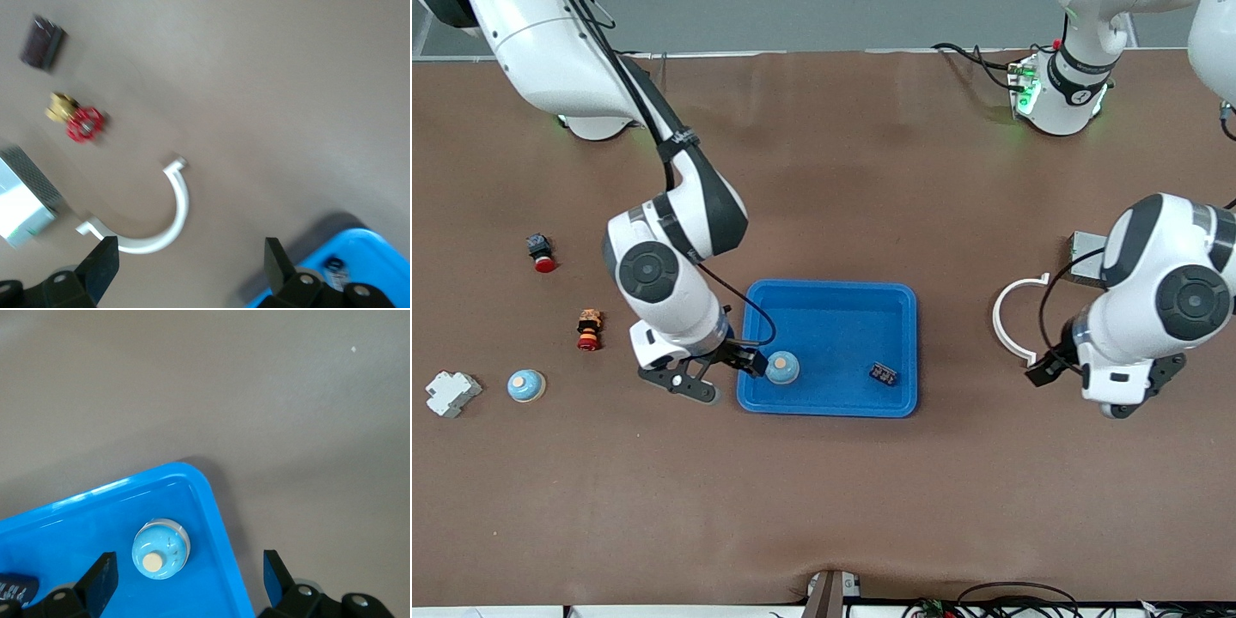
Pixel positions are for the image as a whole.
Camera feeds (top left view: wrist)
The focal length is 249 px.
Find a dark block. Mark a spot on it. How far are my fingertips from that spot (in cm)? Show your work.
Where the fingertips would meet: pixel (191, 250), depth ≈ 16.4 cm
Dark block: pixel (42, 42), depth ≈ 31.4 cm
Ahead = object depth − fingertip depth = 31.4 − 16.4 = 15.0 cm
Right of the fingertips ≈ -20.0 cm
Down from the fingertips ≈ -20.8 cm
Distance = √(ahead² + right² + down²) = √(15.0² + (-20.0)² + (-20.8)²) = 32.5 cm
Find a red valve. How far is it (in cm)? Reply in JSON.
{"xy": [84, 121], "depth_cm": 31.6}
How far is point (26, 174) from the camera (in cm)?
36.2
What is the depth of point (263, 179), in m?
0.350
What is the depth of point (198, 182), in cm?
36.1
